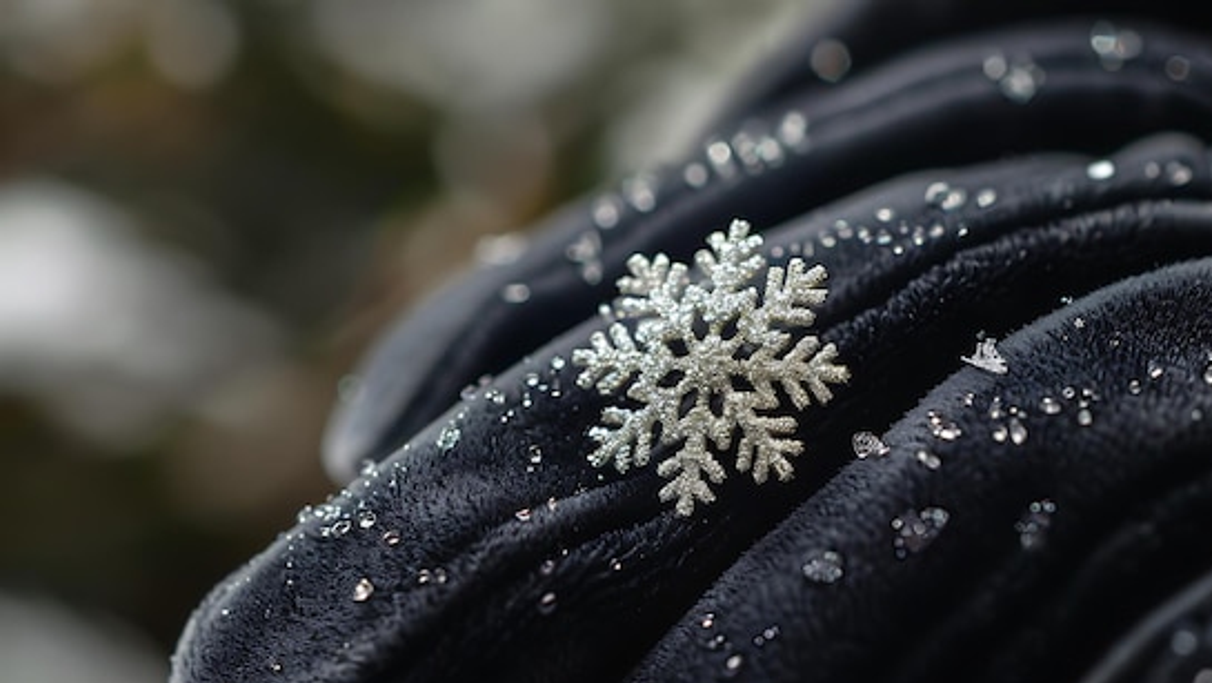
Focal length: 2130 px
the snowflake ornament width, estimated (millimeters) = 23
camera range to the snowflake ornament (millimeters) = 182
